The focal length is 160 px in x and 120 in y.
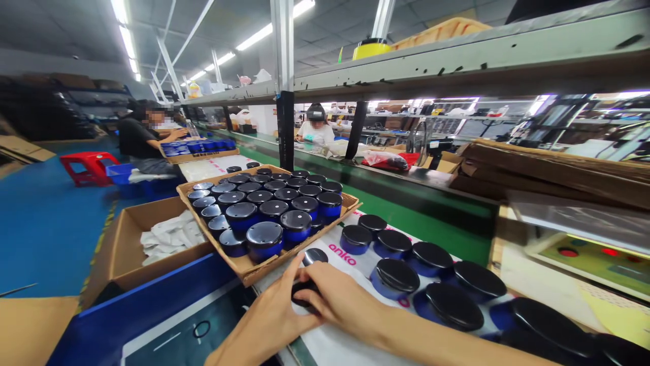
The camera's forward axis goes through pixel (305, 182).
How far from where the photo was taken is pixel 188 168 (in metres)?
0.806

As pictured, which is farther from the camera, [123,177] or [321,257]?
[123,177]

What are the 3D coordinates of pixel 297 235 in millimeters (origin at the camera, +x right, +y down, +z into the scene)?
(-15, 132, 296)

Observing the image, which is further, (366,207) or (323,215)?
(366,207)

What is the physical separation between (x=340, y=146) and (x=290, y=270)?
0.964 m

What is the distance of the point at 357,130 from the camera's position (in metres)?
0.821

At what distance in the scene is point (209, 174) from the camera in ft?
2.404

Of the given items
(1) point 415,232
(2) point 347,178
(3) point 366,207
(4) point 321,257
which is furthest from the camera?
(2) point 347,178

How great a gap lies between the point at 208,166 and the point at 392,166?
96.5 cm

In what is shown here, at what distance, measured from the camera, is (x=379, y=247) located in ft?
1.038

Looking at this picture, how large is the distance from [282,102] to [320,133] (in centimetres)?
114.3

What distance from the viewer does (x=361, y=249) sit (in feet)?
1.042

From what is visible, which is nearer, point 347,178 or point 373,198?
point 373,198

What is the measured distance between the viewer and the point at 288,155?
588 millimetres

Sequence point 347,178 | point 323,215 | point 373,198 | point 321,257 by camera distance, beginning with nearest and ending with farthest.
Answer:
point 321,257
point 323,215
point 373,198
point 347,178

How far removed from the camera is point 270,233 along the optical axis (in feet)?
0.841

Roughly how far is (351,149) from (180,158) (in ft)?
3.113

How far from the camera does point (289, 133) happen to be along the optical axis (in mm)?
545

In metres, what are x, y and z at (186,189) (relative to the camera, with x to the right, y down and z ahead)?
(-0.387, 0.033, 0.515)

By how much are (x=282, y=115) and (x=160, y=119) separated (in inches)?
57.12

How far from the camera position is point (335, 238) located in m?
0.362

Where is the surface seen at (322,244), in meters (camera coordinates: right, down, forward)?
(0.036, 0.173, 0.334)

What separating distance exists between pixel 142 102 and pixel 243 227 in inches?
68.77
